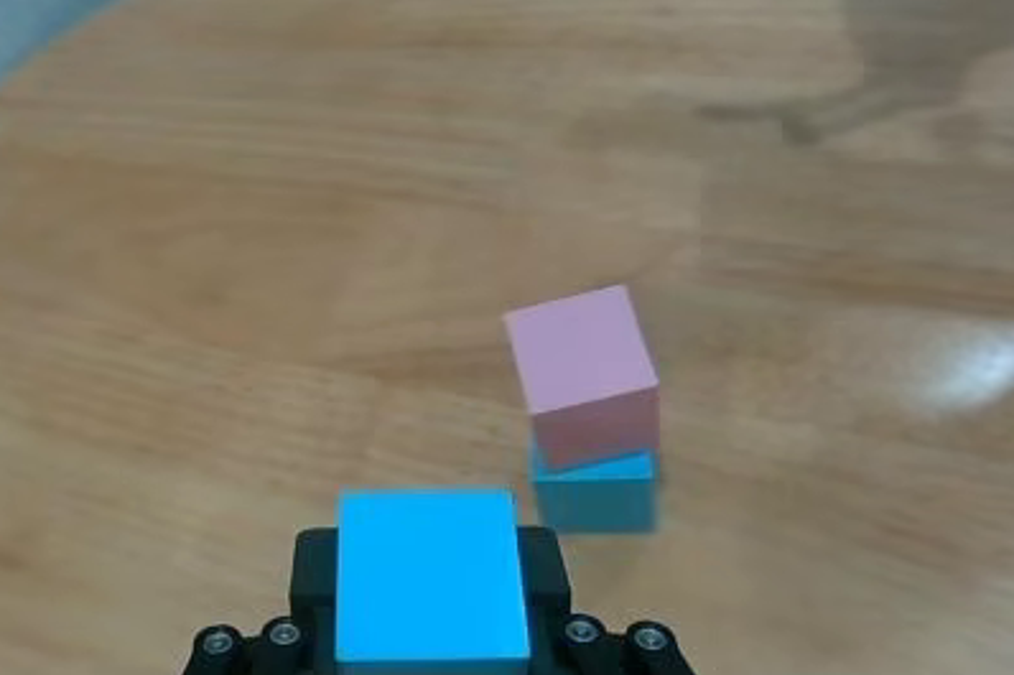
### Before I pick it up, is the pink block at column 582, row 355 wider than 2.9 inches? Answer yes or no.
No

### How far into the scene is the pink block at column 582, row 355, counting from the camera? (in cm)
Roughly 23.4 centimetres

